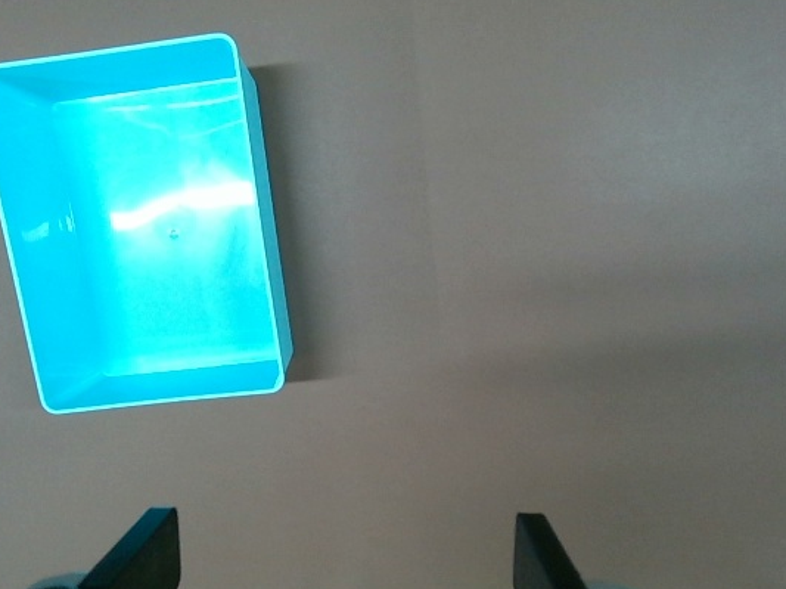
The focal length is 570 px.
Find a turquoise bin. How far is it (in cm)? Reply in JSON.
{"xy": [129, 164], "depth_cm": 60.7}
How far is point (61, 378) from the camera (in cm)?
57.6
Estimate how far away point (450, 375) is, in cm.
63.6
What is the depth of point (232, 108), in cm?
59.5
